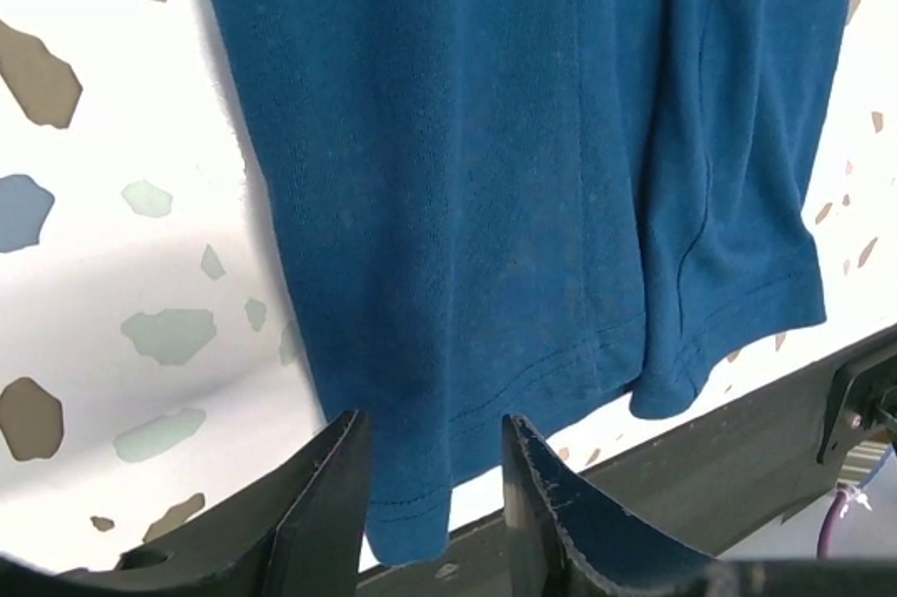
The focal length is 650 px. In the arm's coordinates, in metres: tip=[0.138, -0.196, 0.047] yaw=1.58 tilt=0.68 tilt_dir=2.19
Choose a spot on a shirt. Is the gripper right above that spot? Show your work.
Shirt: pixel (560, 162)
Going straight down, the gripper lands at: (383, 374)
Gap right in the picture ≈ 0.060 m
Gap up in the picture ≈ 0.045 m
Picture right, in the arm's axes = (cos(yaw), sin(yaw)) = (cos(1.58), sin(1.58)) = (-0.009, 1.000)
Picture up, in the arm's axes = (-sin(yaw), cos(yaw)) = (-1.000, -0.009)
Move = gap right × picture right + gap up × picture up = 0.060 × (-0.009, 1.000) + 0.045 × (-1.000, -0.009) = (-0.046, 0.060) m
Goal = tip + move = (0.138, -0.196) + (-0.046, 0.060) = (0.092, -0.136) m
Distance to move = √((-0.046)² + 0.060²) = 0.076 m
Lined up (within 0.02 m)? 0.076 ≥ 0.02, so no
